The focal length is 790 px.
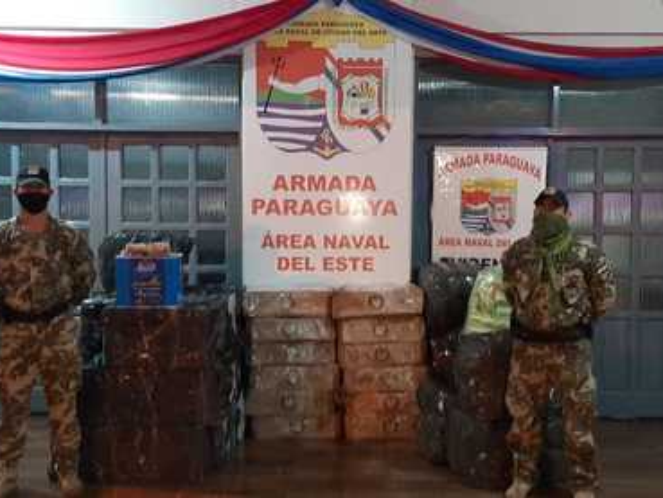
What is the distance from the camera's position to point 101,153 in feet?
18.2

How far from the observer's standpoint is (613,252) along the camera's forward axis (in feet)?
18.1

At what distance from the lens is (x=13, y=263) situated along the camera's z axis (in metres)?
4.02

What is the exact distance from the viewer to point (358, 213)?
534cm

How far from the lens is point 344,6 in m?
5.30

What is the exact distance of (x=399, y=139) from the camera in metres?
5.30

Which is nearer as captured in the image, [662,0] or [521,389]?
[521,389]

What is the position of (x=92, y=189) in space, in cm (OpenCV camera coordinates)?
(-166, -41, 557)

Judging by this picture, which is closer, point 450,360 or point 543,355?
point 543,355

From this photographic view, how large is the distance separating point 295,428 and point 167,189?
1.89 metres

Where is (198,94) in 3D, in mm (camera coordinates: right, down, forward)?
(-926, -1079, 5569)

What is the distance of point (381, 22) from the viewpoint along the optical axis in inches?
206

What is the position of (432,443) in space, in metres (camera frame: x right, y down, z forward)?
(0.59, 1.13, 4.59)

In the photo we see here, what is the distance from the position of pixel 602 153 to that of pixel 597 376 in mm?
1578

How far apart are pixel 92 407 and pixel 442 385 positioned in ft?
6.43

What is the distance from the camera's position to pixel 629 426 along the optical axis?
536cm

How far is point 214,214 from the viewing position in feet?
18.4

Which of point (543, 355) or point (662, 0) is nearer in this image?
point (543, 355)

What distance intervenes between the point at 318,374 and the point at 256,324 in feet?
1.68

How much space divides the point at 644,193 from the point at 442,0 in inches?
76.4

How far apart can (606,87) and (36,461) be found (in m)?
4.44
